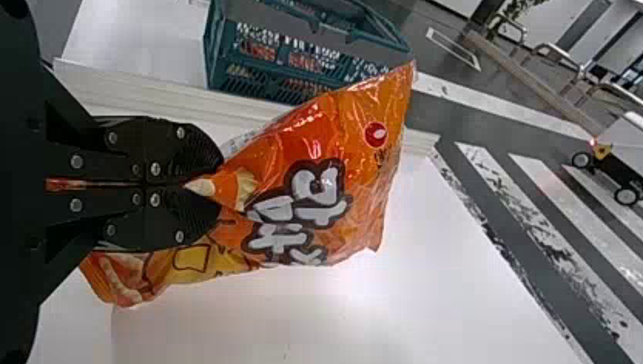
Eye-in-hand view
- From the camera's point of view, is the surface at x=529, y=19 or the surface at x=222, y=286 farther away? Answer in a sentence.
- I'd go with the surface at x=529, y=19.
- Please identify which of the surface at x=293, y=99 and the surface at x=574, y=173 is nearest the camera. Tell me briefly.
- Looks like the surface at x=293, y=99.
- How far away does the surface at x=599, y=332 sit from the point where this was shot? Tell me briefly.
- 174 centimetres from the camera.
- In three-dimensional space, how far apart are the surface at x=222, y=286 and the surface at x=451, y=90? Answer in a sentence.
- My estimate is 411 centimetres.
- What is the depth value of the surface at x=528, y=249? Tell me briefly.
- Depth: 205 centimetres.
